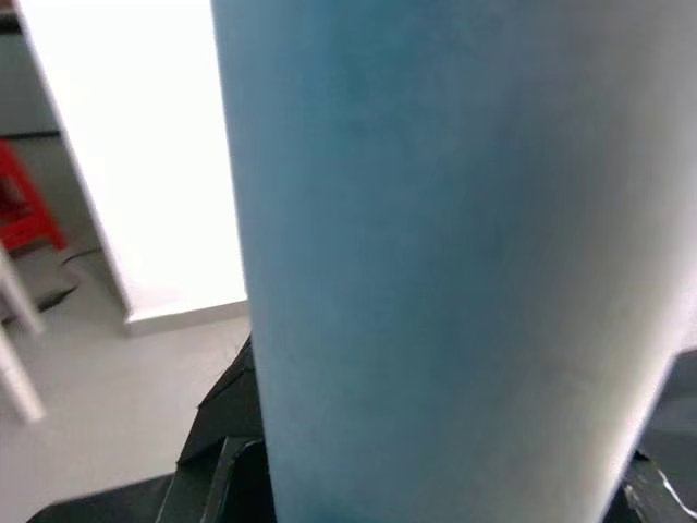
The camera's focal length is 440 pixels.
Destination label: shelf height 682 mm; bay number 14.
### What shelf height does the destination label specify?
The label specifies a shelf height of 682 mm.

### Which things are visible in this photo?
A large blue-grey rounded object, black gripper parts, a red stool-like item, pale legs, a dark cable, a white panel and a grey floor.

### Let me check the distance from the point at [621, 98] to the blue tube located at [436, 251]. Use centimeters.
2.2

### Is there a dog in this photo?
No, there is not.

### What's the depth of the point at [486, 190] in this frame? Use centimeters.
4.2

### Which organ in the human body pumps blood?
The heart.

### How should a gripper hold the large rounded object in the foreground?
It should grip the object evenly on opposite sides, using gentle pressure so that the curved surface does not slip.

